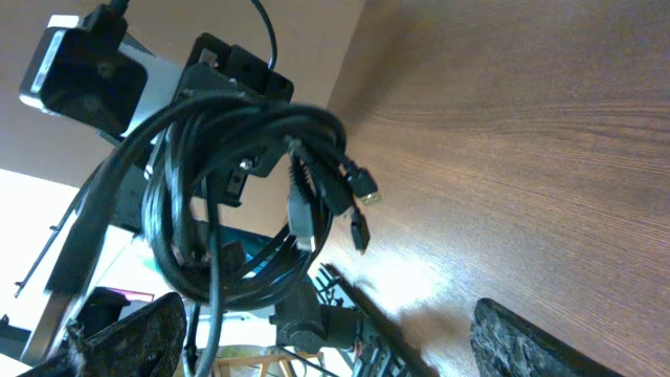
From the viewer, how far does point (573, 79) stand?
14.79 inches

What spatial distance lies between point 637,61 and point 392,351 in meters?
0.427

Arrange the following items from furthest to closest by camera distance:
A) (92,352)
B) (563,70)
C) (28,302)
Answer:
1. (563,70)
2. (28,302)
3. (92,352)

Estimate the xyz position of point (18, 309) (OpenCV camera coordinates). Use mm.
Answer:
(-327, 127, 351)

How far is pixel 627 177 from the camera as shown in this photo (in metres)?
0.304

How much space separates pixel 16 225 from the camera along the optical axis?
816mm

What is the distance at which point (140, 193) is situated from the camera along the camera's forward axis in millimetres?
283

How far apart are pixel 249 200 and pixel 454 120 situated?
2.210ft

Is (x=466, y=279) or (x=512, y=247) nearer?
(x=512, y=247)

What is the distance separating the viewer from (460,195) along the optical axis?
0.469 metres

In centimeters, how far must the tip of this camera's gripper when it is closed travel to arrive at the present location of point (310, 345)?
41.8

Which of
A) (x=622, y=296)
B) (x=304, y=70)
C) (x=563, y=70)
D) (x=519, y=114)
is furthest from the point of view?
(x=304, y=70)

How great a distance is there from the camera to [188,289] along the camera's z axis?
0.143 meters

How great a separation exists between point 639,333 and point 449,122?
0.349 metres

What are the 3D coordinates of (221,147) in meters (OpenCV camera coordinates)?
(-0.050, -0.018, 0.152)

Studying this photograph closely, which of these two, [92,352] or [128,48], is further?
[128,48]

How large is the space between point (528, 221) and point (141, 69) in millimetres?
385

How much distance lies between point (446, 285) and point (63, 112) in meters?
0.430

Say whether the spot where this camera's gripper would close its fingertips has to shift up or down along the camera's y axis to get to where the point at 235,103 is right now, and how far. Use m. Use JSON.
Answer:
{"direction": "up", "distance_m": 0.073}

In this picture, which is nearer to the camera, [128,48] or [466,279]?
[128,48]

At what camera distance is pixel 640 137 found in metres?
0.305

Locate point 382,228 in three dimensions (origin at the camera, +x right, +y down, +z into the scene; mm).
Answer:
(89, 73, 603)

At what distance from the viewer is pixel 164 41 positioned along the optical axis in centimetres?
84.0

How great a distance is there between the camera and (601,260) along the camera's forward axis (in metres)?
0.303

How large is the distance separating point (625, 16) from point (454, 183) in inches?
9.96

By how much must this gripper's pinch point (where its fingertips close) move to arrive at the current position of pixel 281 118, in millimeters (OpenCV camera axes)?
(-23, -67, 62)

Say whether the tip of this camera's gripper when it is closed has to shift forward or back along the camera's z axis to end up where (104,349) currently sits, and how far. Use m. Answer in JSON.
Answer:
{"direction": "back", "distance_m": 0.031}
